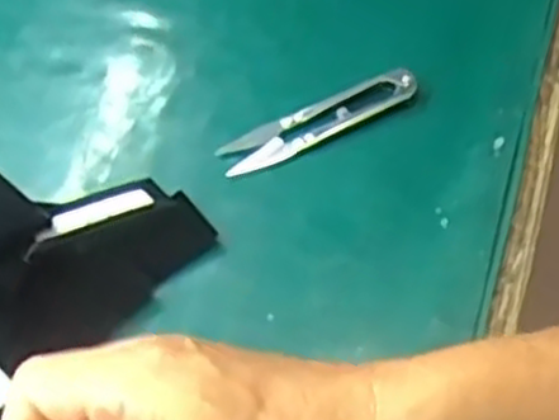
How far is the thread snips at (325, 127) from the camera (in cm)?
47.3
